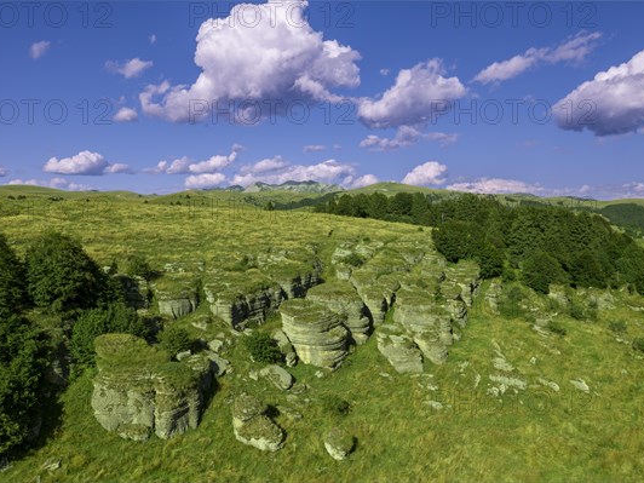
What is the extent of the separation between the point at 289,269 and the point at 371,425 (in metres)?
21.1

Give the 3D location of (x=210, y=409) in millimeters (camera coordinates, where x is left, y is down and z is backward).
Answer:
(8178, 12282, -26175)

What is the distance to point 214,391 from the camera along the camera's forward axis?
2774 cm

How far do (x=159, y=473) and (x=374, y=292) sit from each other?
90.7ft

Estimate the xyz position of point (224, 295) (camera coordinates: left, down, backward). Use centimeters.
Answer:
(982, 551, -3619)

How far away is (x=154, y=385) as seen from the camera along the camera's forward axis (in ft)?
78.7

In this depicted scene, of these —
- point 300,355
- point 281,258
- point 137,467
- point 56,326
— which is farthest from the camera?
point 281,258

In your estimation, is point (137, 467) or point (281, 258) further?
point (281, 258)

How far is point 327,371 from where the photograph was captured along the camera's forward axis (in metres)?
33.1

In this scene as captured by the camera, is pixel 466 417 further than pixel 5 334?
Yes

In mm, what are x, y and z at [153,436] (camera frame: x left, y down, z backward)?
(11208, 12939, -23658)

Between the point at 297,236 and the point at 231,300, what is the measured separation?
1369 inches

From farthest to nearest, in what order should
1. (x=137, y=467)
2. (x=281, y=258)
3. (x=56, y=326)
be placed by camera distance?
(x=281, y=258), (x=56, y=326), (x=137, y=467)

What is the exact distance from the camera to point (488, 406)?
31.3 metres

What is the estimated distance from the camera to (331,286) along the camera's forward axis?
41.9 m

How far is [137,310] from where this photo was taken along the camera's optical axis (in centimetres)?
3567

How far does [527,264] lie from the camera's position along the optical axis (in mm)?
62902

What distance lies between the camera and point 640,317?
56.3 m

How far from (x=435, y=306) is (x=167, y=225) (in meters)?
56.5

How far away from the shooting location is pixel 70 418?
2347cm

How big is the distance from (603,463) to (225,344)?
29.8 meters

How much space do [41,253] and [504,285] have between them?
201ft

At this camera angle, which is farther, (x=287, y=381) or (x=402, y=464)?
(x=287, y=381)
